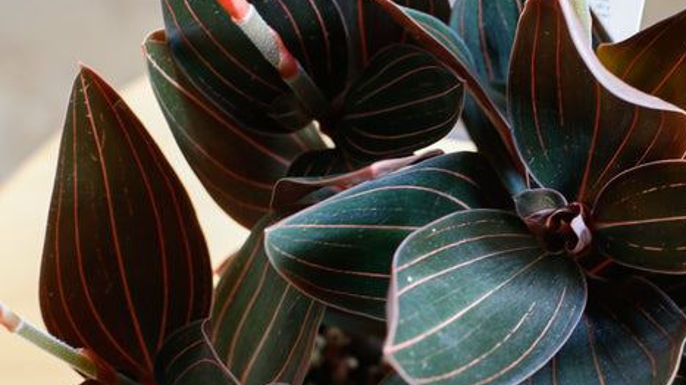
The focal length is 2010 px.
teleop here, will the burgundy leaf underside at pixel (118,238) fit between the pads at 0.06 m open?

yep

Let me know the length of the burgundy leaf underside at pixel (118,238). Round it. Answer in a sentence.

It measures roughly 0.07 m.

